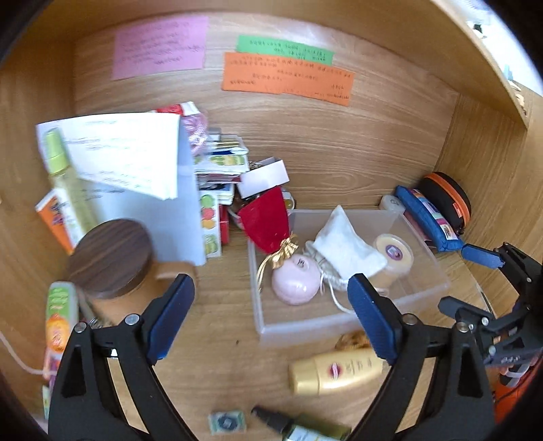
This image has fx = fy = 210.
Prompt: Would choosing the red velvet pouch be an error if the request was for whichever of the red velvet pouch and the wood-lidded jar is further right in the image?
Response: no

Prompt: Suppose the wood-lidded jar gets flicked horizontally so it leaves the picture as soon as possible. Does it go left or right?
Response: left

Prompt: Taking min over x of the image's centre point and the cream tub at (393, 253), which would be picked, the centre or the object?
Response: the centre

Prompt: Pulled directly away from the camera, would the red velvet pouch lead the way ahead of the wood-lidded jar?
Response: yes

